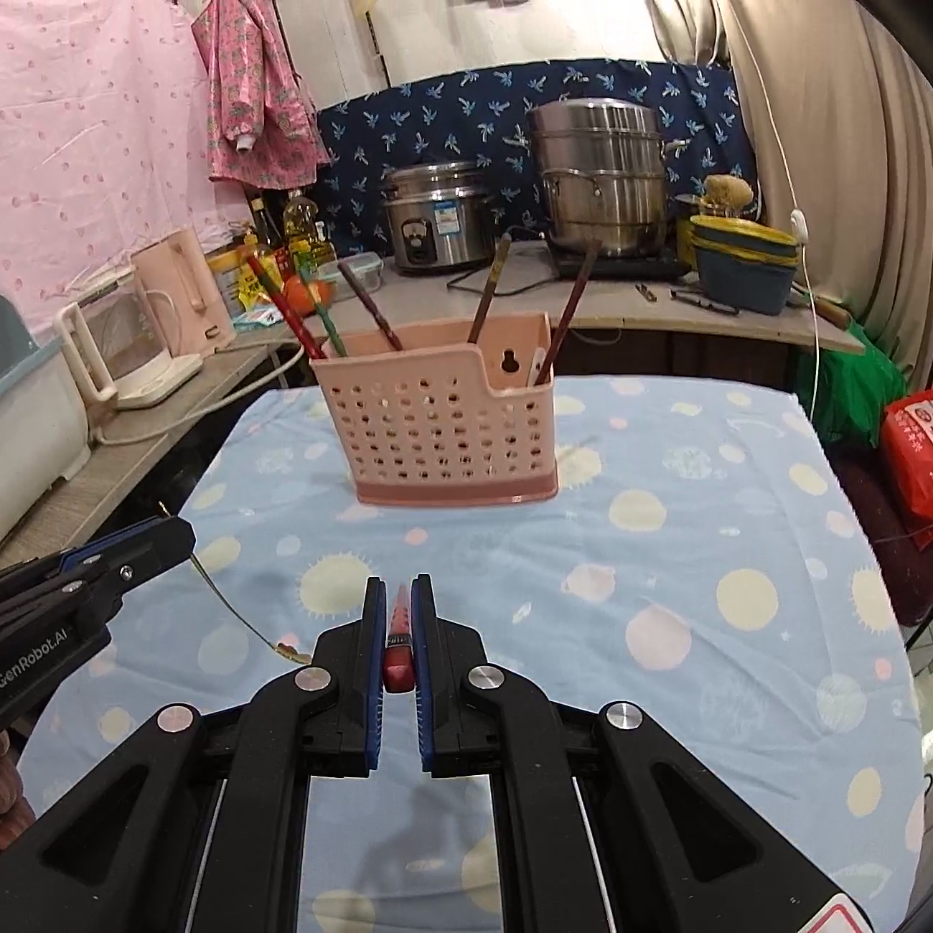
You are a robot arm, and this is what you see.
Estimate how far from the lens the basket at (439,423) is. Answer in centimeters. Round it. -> 34 cm
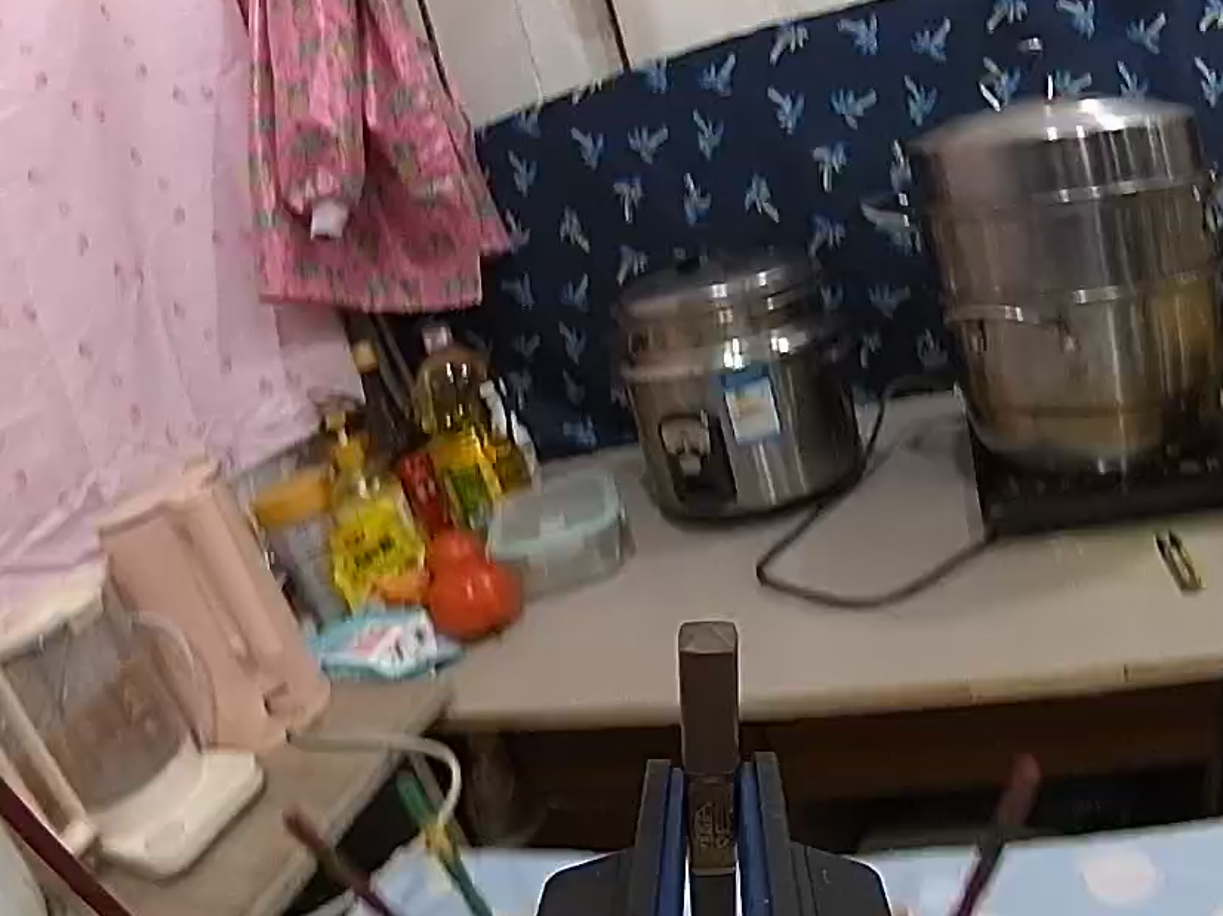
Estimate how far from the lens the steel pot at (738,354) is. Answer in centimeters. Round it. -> 91 cm
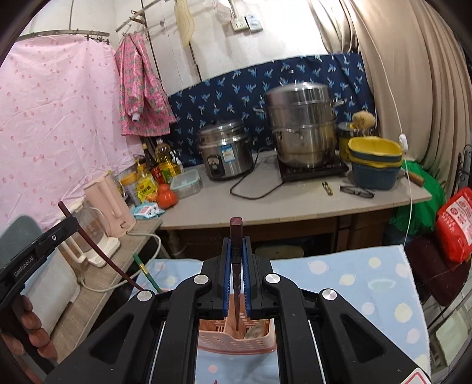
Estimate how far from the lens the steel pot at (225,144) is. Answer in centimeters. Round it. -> 78 cm
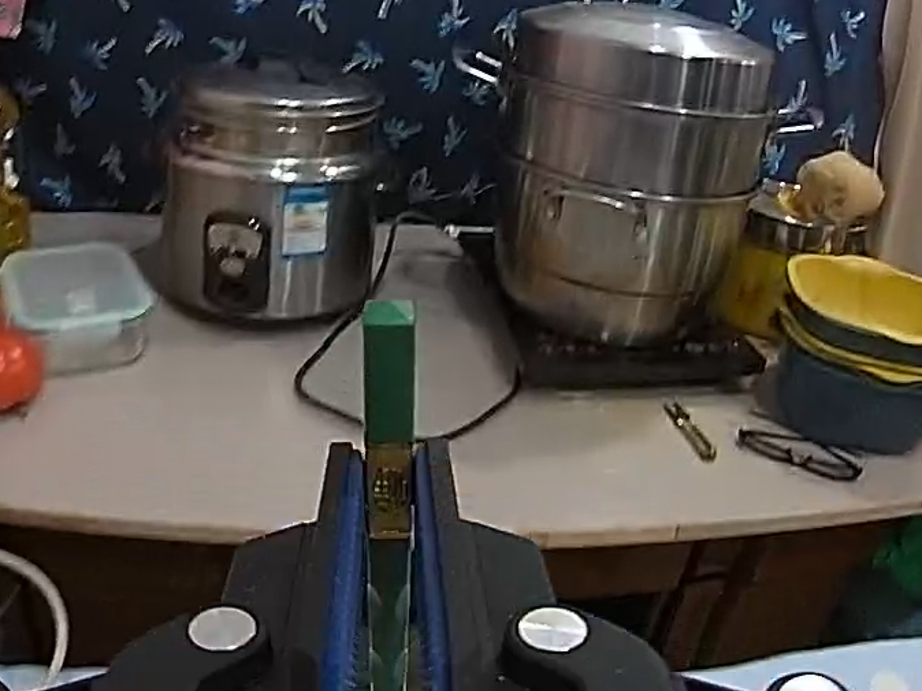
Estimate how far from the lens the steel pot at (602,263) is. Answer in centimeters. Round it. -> 80 cm
